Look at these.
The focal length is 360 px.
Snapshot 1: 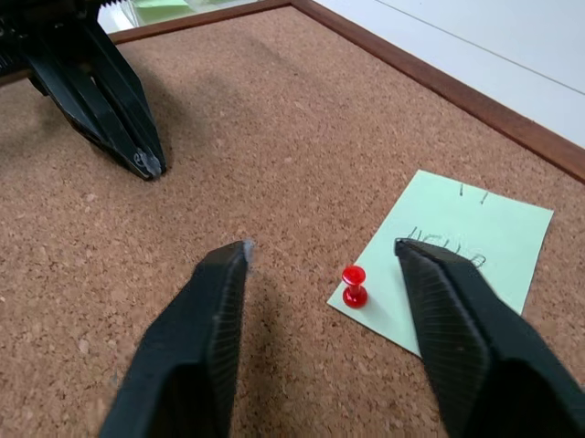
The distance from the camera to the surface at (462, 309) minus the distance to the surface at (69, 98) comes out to -7.4 centimetres.
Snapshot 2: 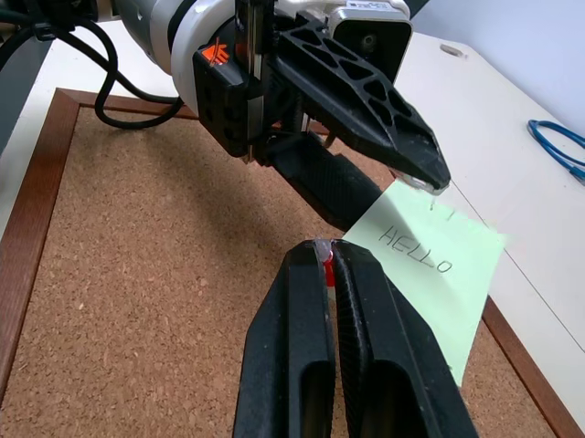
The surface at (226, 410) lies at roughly 15.5 centimetres from the camera.
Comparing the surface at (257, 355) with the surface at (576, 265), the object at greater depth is the surface at (576, 265).
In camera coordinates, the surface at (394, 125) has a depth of 11.6 centimetres.
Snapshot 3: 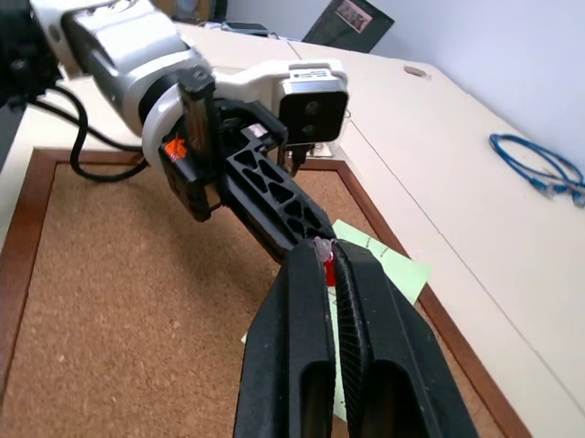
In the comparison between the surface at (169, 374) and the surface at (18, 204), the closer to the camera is the surface at (169, 374).
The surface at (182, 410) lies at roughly 17.9 centimetres from the camera.
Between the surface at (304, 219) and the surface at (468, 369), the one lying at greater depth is the surface at (468, 369).
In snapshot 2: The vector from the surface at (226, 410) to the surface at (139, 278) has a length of 7.9 centimetres.
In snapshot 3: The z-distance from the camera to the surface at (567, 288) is 35.8 centimetres.
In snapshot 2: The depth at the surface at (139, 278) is 18.5 centimetres.
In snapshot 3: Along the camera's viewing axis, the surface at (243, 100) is 19.6 centimetres out.
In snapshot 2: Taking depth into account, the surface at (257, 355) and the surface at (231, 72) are 10.9 centimetres apart.
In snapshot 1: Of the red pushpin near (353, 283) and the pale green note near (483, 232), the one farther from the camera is the pale green note.
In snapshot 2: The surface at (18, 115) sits 26.0 centimetres from the camera.
